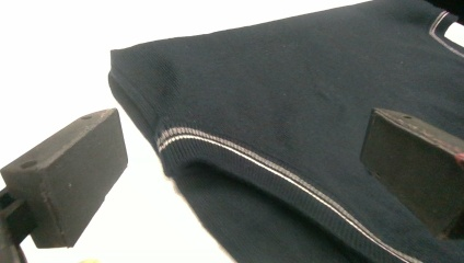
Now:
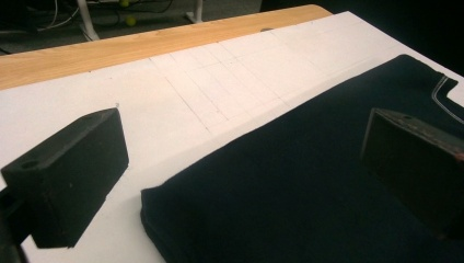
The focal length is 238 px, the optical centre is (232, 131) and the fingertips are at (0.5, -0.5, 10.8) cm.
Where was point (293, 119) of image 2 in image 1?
[282, 26]
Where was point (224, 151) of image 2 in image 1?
[205, 37]
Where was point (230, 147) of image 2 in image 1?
[211, 35]
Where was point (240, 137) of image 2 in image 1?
[222, 31]
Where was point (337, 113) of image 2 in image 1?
[329, 30]
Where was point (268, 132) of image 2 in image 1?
[253, 31]
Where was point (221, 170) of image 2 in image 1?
[200, 51]
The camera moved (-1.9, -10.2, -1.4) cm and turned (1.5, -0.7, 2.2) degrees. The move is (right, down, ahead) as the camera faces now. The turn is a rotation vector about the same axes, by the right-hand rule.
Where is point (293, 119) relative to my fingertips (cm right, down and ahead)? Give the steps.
Match in image 1: (282, 26)
Lens distortion: small
Corrected for the turn = (282, 26) rotated by (-1.5, 0.7, -2.2) degrees = (281, 31)
Disparity in y = 31 − 119 = -88 px
Pixels from centre = 31 − 131 = -100 px
Depth = (focal length × move down − pixels from centre × move ahead) ÷ disparity = (238 × (-10.2) − (-100) × (-1.4)) ÷ (-88) = (-2427.6 − 140) ÷ (-88) = -2567.6 ÷ (-88) = 29.2 cm
Right of the camera = (x − centre x) × depth ÷ focal length = (293 − 232) × 29.2 ÷ 238 = 7.5 cm
Down from the camera = (y − centre y) × depth ÷ focal length = (119 − 131) × 29.2 ÷ 238 = -1.5 cm
Offset = (right, down, depth) − fingertips = (7.5, -1.5, 29.2) − (0.5, -0.5, 10.8) = (7.0, -1.0, 18.4) cm
Between the fingers? no
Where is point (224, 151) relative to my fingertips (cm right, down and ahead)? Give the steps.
Match in image 1: (205, 37)
Lens distortion: small
Corrected for the turn = (205, 37) rotated by (-1.5, 0.7, -2.2) degrees = (205, 45)
Disparity in y = 45 − 151 = -106 px
Pixels from centre = 45 − 131 = -86 px
Depth = (focal length × move down − pixels from centre × move ahead) ÷ disparity = (238 × (-10.2) − (-86) × (-1.4)) ÷ (-106) = (-2427.6 − 120.4) ÷ (-106) = -2548 ÷ (-106) = 24.0 cm
Right of the camera = (x − centre x) × depth ÷ focal length = (224 − 232) × 24.0 ÷ 238 = -0.8 cm
Down from the camera = (y − centre y) × depth ÷ focal length = (151 − 131) × 24.0 ÷ 238 = 2.0 cm
Offset = (right, down, depth) − fingertips = (-0.8, 2.0, 24.0) − (0.5, -0.5, 10.8) = (-1.3, 2.5, 13.2) cm
Between the fingers? no
